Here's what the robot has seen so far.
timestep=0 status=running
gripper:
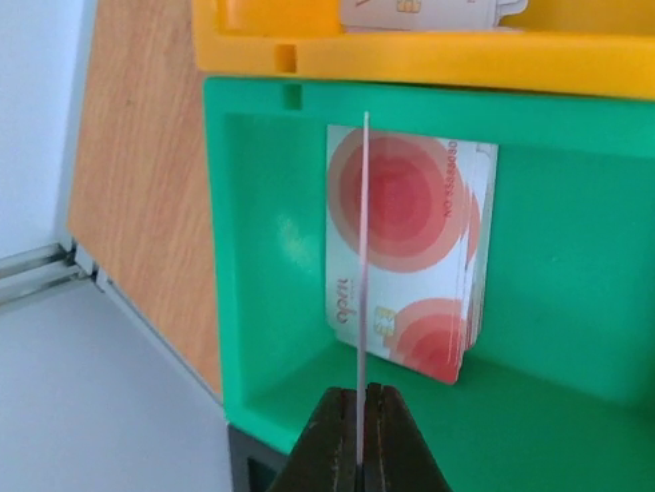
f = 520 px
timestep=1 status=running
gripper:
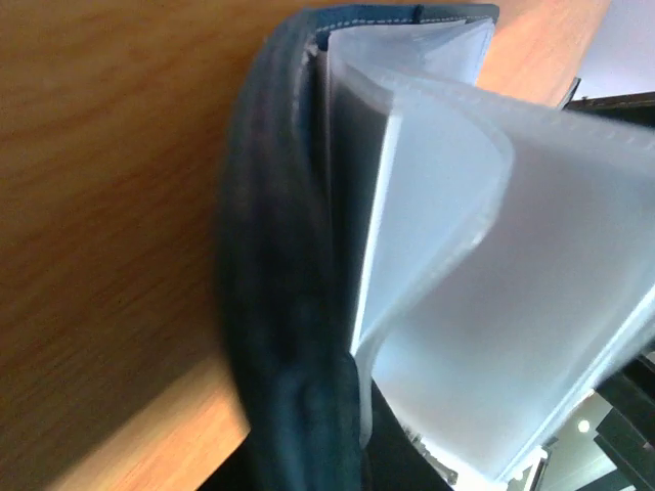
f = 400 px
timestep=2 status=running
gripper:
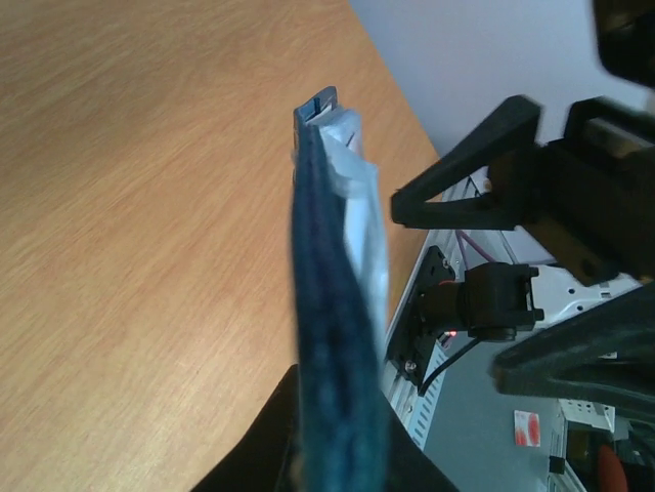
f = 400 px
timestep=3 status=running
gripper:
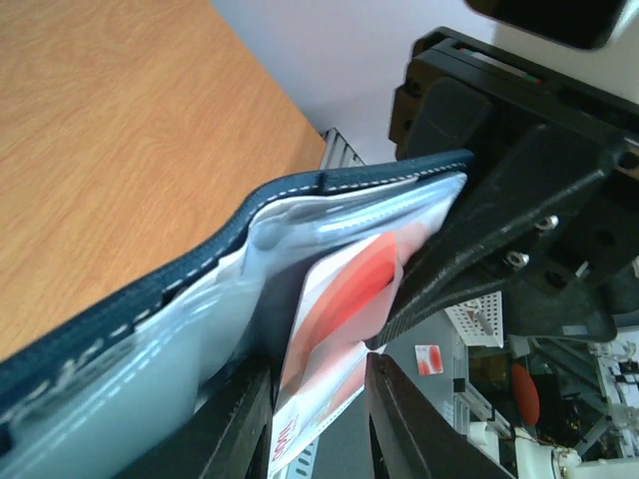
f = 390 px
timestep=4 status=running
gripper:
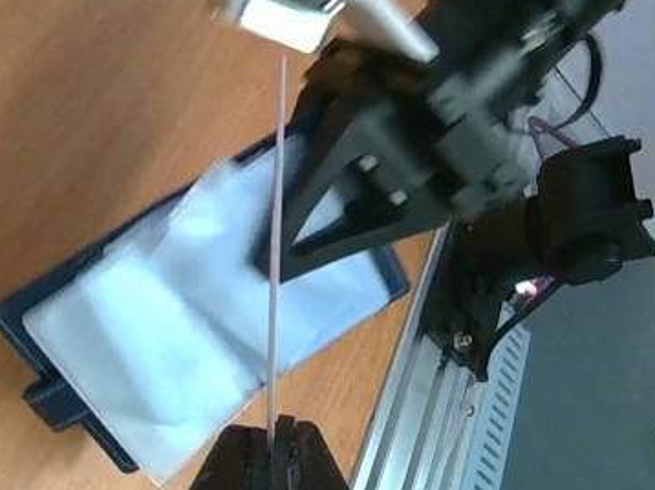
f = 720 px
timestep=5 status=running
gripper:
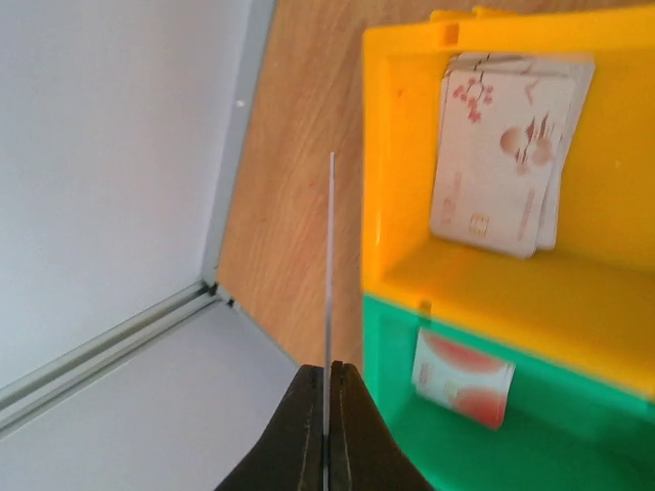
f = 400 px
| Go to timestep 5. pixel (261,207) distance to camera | 35.4 cm |
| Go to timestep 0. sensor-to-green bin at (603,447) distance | 16.2 cm |
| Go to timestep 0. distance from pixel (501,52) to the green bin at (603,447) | 13.2 cm |
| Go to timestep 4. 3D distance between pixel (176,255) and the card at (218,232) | 1.9 cm |
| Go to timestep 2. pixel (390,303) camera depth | 50.5 cm |
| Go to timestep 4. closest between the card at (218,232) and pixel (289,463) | pixel (289,463) |
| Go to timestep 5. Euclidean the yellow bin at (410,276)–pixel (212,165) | 24.6 cm |
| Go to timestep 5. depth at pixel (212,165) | 37.3 cm |
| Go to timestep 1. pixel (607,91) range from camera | 51.8 cm |
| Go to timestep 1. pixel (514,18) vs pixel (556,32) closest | pixel (514,18) |
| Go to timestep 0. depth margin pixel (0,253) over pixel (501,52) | 31.9 cm |
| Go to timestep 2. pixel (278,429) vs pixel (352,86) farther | pixel (352,86) |
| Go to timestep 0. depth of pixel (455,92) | 10.7 cm |
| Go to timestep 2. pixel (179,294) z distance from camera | 31.9 cm |
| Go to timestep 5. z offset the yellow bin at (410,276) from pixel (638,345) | 5.1 cm |
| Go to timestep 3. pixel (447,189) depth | 10.0 cm |
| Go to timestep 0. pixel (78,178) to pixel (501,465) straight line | 32.1 cm |
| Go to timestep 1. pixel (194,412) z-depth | 9.7 cm |
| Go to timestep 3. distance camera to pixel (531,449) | 90.2 cm |
